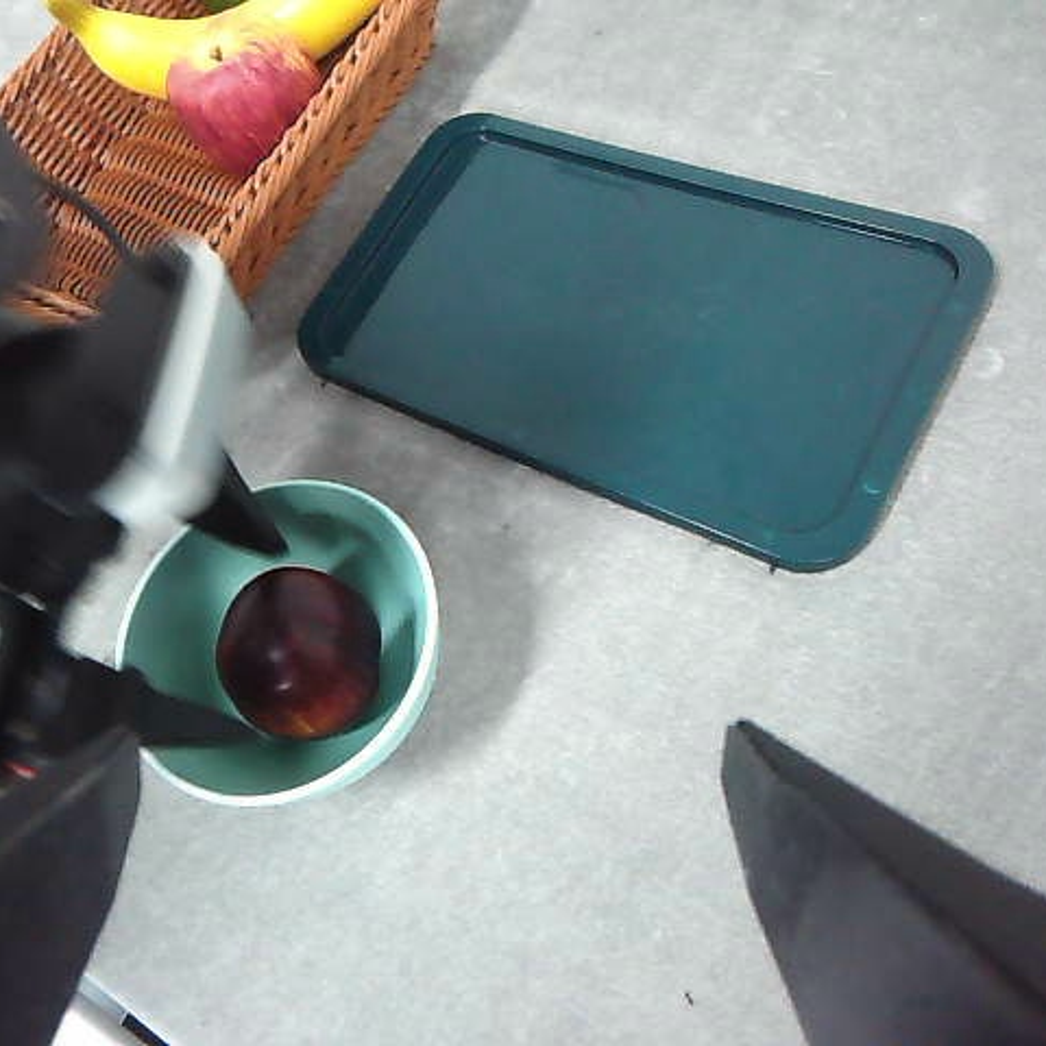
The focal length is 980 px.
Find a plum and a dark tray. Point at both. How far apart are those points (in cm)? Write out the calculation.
Plum: at (299, 633), depth ≈ 34.2 cm
Dark tray: at (722, 349), depth ≈ 40.6 cm
Offset in the image plane ≈ 19.9 cm
Depth offset = 40.6 - 34.2 = 6.4 cm
Total distance = √(offset in the image plane² + depth offset²) = √(19.9² + 6.4²) = 20.9 cm
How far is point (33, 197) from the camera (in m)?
0.21
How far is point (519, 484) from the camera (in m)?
0.41
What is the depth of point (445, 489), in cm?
41.7
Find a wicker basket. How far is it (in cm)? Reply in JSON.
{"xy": [96, 136], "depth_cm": 55.8}
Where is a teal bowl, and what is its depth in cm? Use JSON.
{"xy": [338, 532], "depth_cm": 38.4}
